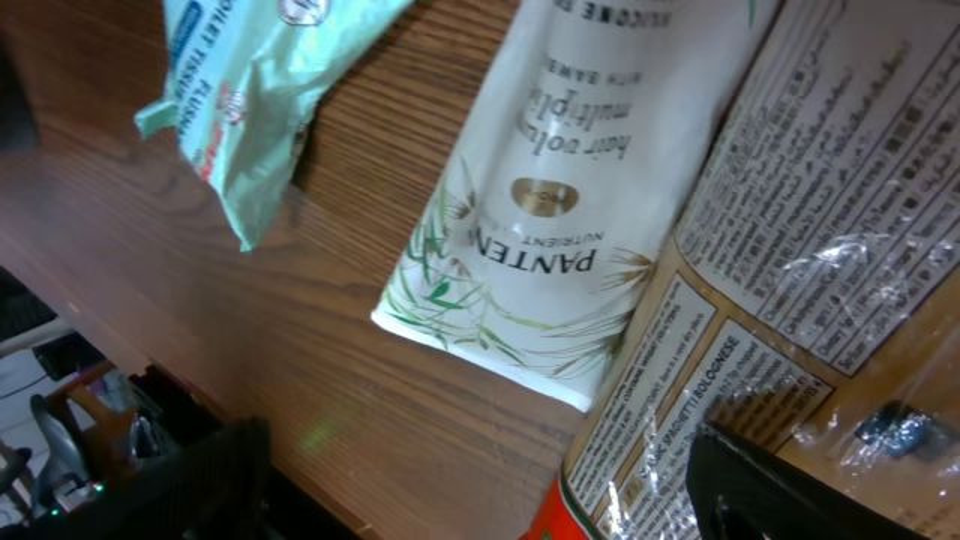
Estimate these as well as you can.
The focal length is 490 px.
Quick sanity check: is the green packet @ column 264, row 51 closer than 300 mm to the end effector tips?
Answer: Yes
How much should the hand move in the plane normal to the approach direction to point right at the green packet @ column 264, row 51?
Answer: Left 59 mm, then up 70 mm
